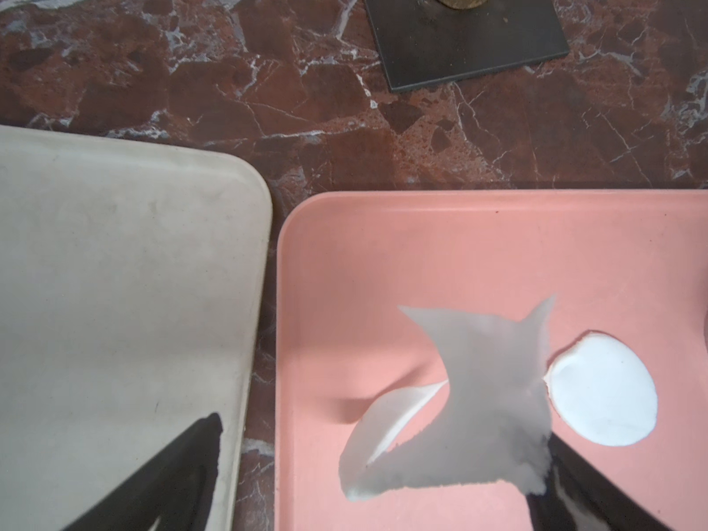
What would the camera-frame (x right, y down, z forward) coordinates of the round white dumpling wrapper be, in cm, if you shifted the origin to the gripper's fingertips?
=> (14.9, 2.7, 8.9)
